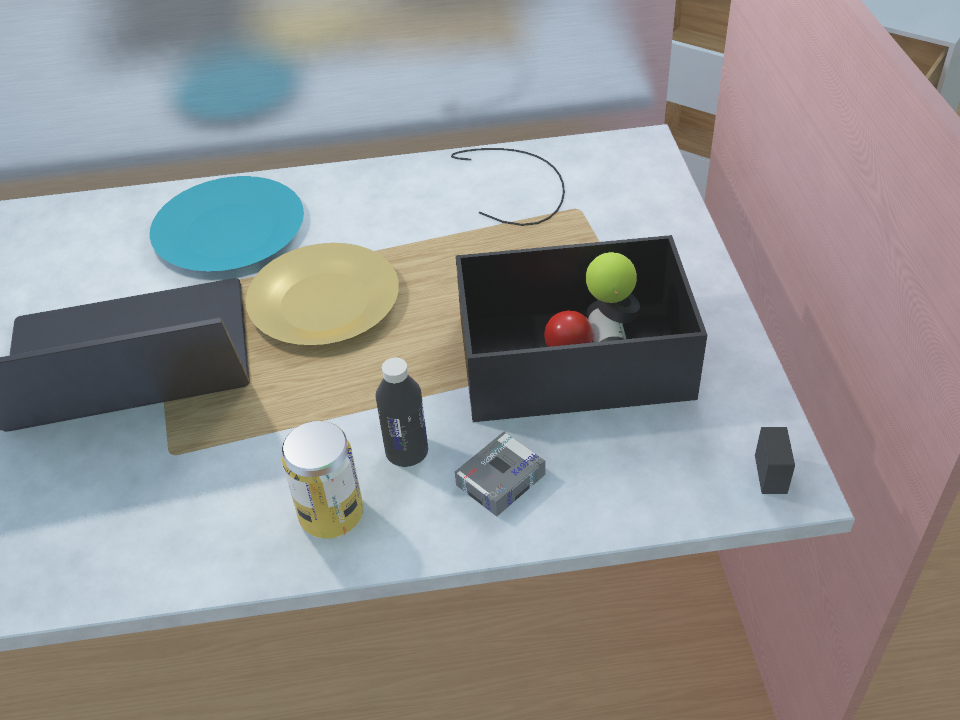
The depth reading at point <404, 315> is 152 cm.
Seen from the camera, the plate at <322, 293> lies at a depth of 156 cm.
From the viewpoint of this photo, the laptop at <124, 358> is 127 cm away.
